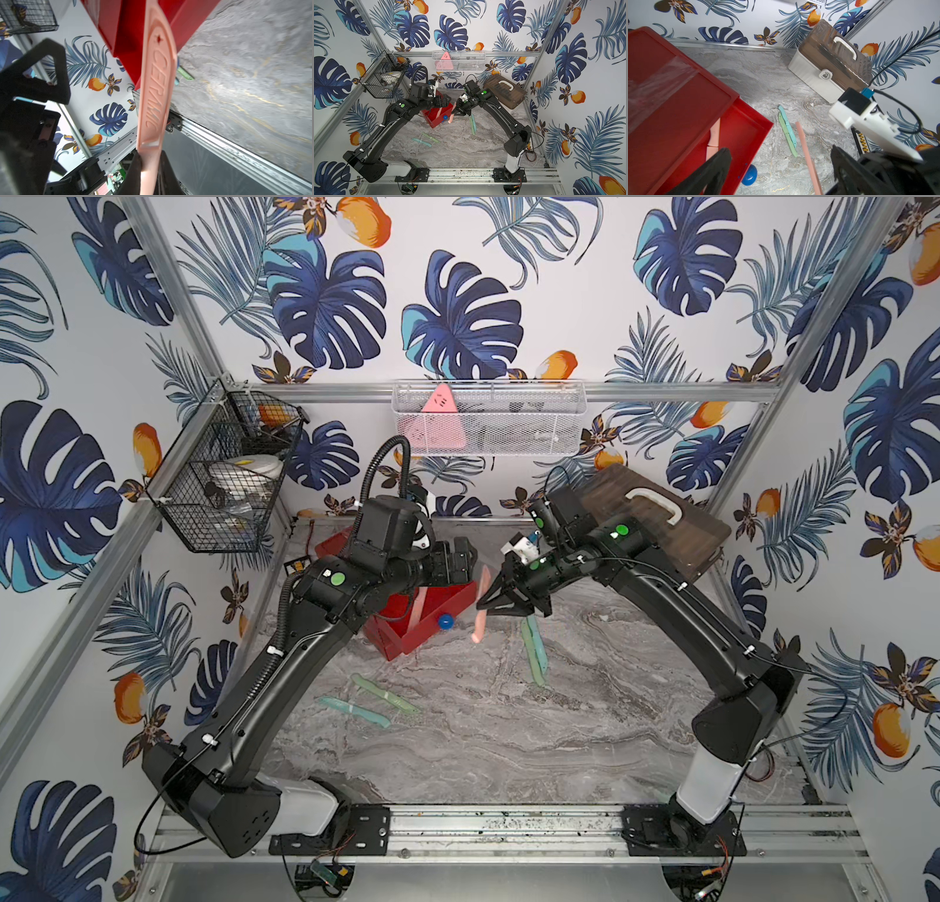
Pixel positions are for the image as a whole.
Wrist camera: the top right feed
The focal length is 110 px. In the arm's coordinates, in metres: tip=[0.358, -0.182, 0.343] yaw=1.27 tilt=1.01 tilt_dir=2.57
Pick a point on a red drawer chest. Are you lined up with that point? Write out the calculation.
Red drawer chest: pixel (670, 76)
Going straight down, the gripper lands at: (752, 153)
Offset right in the image ≈ -0.155 m
Offset up in the image ≈ 0.107 m
Image right, in the arm's axes = (cos(yaw), sin(yaw)) = (cos(1.27), sin(1.27)) = (0.296, 0.955)
Image up, in the arm's axes = (-sin(yaw), cos(yaw)) = (-0.955, 0.296)
Move = offset right * image right + offset up * image up = -0.155 * (0.296, 0.955) + 0.107 * (-0.955, 0.296) = (-0.148, -0.116) m
New position = tip + move = (0.358, -0.182) + (-0.148, -0.116) = (0.210, -0.298) m
Distance to move = sqrt((-0.148)^2 + (-0.116)^2) = 0.188 m
Lined up (within 0.02 m)? 0.188 >= 0.02, so no
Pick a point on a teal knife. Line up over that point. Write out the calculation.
Teal knife: pixel (787, 125)
Going straight down, the gripper lands at: (752, 153)
Offset right in the image ≈ 0.165 m
Offset up in the image ≈ 0.099 m
Image right, in the arm's axes = (cos(yaw), sin(yaw)) = (cos(1.27), sin(1.27)) = (0.296, 0.955)
Image up, in the arm's axes = (-sin(yaw), cos(yaw)) = (-0.955, 0.296)
Move = offset right * image right + offset up * image up = 0.165 * (0.296, 0.955) + 0.099 * (-0.955, 0.296) = (-0.046, 0.187) m
New position = tip + move = (0.358, -0.182) + (-0.046, 0.187) = (0.312, 0.005) m
Distance to move = sqrt((-0.046)^2 + 0.187^2) = 0.193 m
Lined up to begin with (within 0.02 m)? 0.193 >= 0.02, so no
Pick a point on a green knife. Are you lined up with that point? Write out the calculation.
Green knife: pixel (786, 136)
Going straight down, the gripper lands at: (752, 153)
Offset right in the image ≈ 0.159 m
Offset up in the image ≈ 0.057 m
Image right, in the arm's axes = (cos(yaw), sin(yaw)) = (cos(1.27), sin(1.27)) = (0.296, 0.955)
Image up, in the arm's axes = (-sin(yaw), cos(yaw)) = (-0.955, 0.296)
Move = offset right * image right + offset up * image up = 0.159 * (0.296, 0.955) + 0.057 * (-0.955, 0.296) = (-0.007, 0.169) m
New position = tip + move = (0.358, -0.182) + (-0.007, 0.169) = (0.351, -0.013) m
Distance to move = sqrt((-0.007)^2 + 0.169^2) = 0.169 m
Lined up (within 0.02 m)? 0.169 >= 0.02, so no
